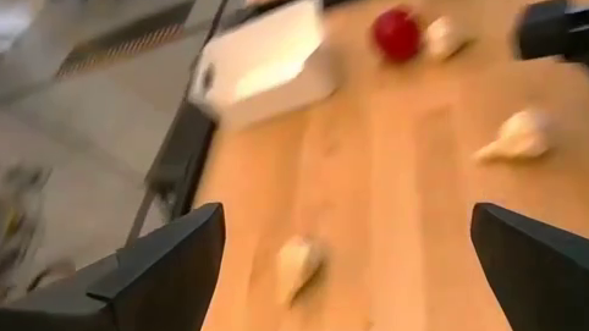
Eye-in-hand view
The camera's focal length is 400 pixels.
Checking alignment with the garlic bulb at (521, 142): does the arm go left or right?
right
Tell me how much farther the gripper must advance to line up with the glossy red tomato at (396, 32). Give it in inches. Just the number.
17.1
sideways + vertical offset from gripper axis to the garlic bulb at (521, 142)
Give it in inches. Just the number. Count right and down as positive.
7.1, 2.1
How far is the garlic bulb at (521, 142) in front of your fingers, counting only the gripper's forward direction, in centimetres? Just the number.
25.0
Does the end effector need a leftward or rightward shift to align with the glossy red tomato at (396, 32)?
right
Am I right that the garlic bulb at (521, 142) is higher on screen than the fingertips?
yes
